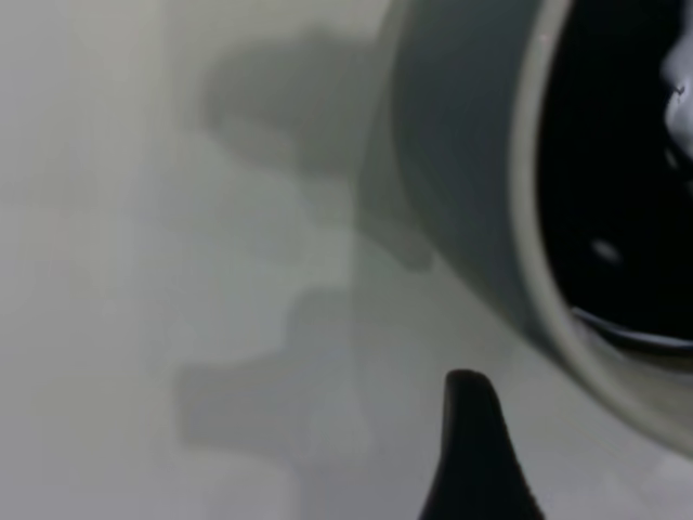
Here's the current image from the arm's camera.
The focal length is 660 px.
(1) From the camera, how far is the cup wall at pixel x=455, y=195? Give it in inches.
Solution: 6.3
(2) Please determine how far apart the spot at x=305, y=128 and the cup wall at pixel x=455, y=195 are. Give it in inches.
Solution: 1.5
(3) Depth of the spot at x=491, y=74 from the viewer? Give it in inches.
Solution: 6.0
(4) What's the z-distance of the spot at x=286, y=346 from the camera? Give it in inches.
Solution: 6.6
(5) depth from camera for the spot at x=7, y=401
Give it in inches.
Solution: 6.7
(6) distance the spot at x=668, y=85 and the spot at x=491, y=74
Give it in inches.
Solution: 1.6
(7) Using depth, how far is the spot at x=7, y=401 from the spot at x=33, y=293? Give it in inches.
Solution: 1.2
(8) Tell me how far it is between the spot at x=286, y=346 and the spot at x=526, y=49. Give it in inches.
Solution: 3.6
